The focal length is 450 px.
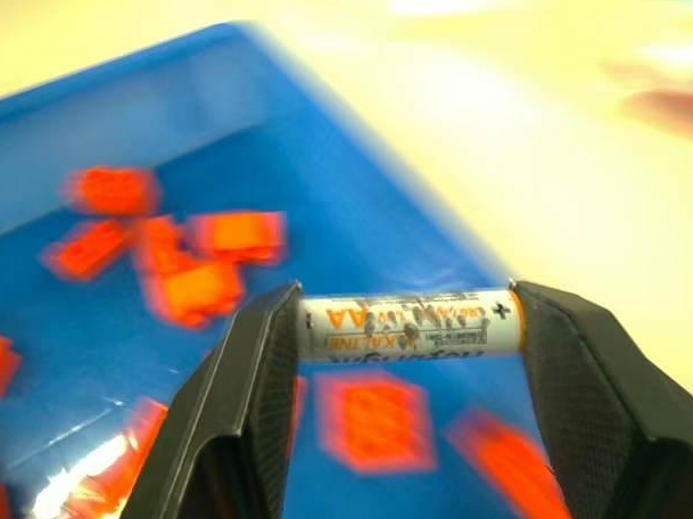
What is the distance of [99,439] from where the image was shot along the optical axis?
183 millimetres

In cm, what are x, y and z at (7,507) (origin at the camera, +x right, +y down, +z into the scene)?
(-13.0, 9.5, 16.7)

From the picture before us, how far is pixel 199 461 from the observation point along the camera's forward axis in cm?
5.7

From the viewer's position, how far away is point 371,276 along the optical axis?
211 millimetres

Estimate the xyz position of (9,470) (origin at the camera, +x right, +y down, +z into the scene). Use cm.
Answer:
(-13.5, 8.5, 17.5)

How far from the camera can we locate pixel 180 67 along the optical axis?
0.250m

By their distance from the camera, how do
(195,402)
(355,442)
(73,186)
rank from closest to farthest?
1. (195,402)
2. (355,442)
3. (73,186)

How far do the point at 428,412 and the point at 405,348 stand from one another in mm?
89

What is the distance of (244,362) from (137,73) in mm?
230

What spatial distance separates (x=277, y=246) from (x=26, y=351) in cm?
12.4

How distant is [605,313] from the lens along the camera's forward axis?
0.250ft

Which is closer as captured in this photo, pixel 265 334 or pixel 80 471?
pixel 265 334

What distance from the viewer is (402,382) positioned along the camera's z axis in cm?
17.8

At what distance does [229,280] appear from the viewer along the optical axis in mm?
213

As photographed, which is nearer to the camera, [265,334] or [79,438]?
[265,334]

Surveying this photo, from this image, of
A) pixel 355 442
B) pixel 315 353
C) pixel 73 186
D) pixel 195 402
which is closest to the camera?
pixel 195 402

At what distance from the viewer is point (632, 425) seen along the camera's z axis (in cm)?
5.9

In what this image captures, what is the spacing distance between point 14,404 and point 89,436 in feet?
0.124

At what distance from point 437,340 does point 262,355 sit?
0.135 ft

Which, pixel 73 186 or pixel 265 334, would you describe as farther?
pixel 73 186

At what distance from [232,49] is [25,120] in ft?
0.377

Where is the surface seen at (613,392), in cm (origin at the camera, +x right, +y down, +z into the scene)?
(3.7, 1.9, 6.3)

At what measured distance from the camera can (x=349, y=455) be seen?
0.164 m
